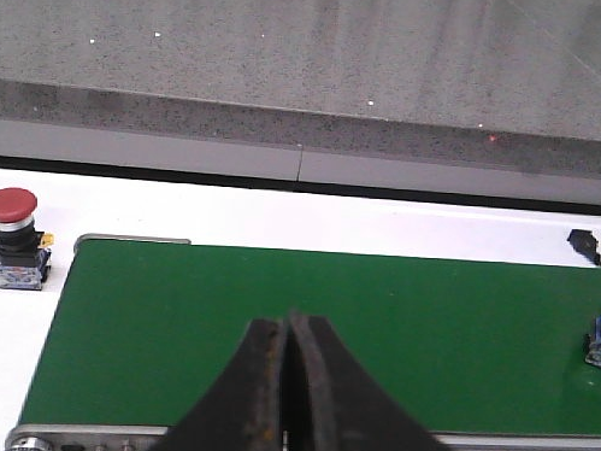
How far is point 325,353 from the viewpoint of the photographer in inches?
3.98

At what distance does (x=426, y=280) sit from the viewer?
0.436 metres

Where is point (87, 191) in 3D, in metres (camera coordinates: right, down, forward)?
(-0.210, -0.034, 0.578)

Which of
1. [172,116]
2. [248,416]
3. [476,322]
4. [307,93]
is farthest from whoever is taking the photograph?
[307,93]

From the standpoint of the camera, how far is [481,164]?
2.037 ft

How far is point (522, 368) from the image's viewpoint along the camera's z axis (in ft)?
1.242

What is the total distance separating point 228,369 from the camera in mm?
95

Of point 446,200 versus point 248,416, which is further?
point 446,200

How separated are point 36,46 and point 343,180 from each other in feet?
1.132

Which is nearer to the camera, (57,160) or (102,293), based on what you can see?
(102,293)

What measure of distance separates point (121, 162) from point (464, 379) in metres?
0.402

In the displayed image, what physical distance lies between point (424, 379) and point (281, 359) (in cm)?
28.1

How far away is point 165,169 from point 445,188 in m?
0.300

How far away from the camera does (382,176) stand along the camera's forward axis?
24.86 inches

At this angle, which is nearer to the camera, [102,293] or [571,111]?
[102,293]

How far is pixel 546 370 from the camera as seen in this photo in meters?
0.380

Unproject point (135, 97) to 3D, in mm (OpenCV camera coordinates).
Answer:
(-155, -120, 549)

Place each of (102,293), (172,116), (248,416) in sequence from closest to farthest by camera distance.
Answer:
(248,416)
(102,293)
(172,116)

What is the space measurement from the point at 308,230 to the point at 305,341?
0.473 metres

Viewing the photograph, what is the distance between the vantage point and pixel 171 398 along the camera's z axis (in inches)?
12.74

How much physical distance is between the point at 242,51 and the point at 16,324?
15.20 inches

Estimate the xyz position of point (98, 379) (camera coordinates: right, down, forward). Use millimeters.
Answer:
(-112, 85, 327)

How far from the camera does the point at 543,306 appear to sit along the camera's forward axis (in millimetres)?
430
